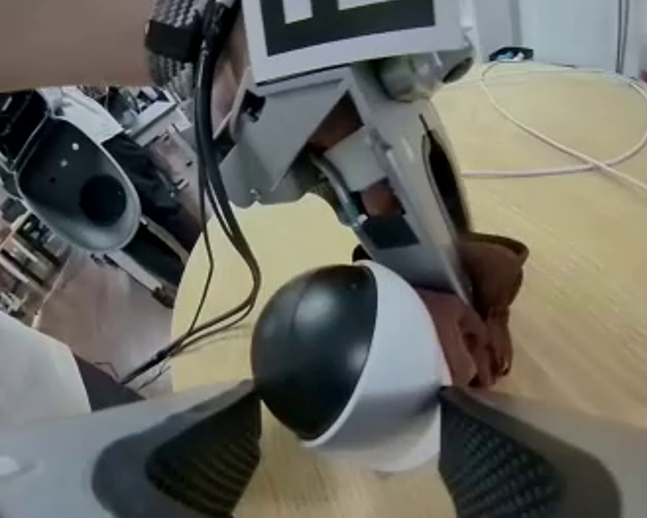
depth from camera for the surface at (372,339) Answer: 80 mm
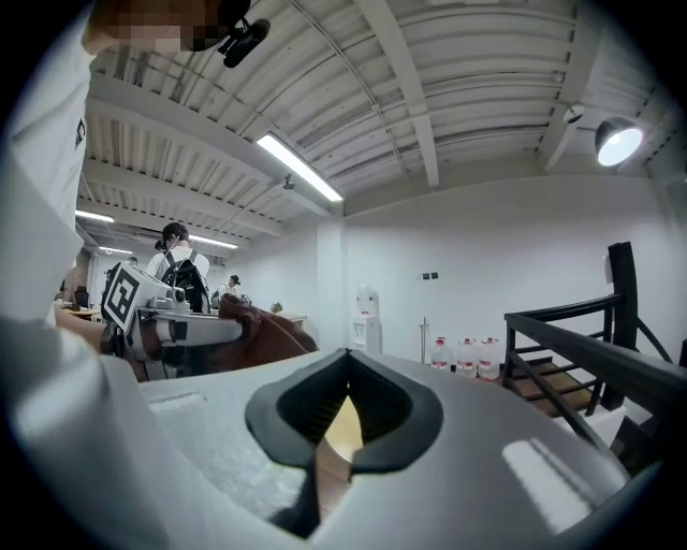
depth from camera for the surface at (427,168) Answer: 1561 mm
